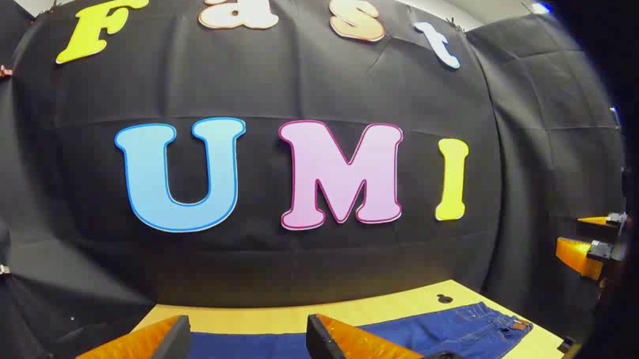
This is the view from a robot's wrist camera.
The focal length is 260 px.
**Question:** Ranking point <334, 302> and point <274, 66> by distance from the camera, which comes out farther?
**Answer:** Looking at point <334, 302> and point <274, 66>, the one further back is point <334, 302>.

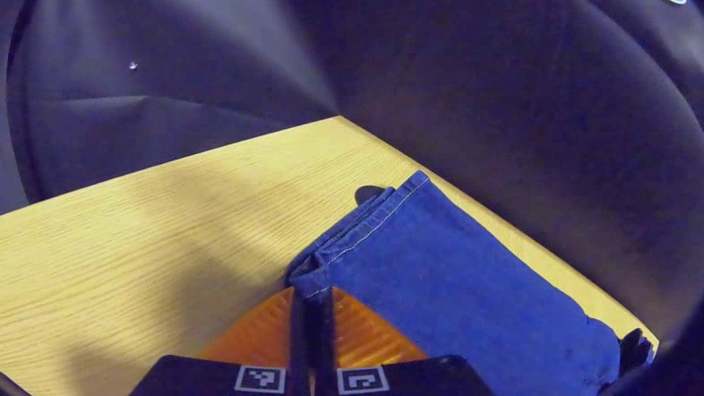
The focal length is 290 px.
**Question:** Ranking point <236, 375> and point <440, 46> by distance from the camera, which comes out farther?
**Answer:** Looking at point <236, 375> and point <440, 46>, the one further back is point <440, 46>.

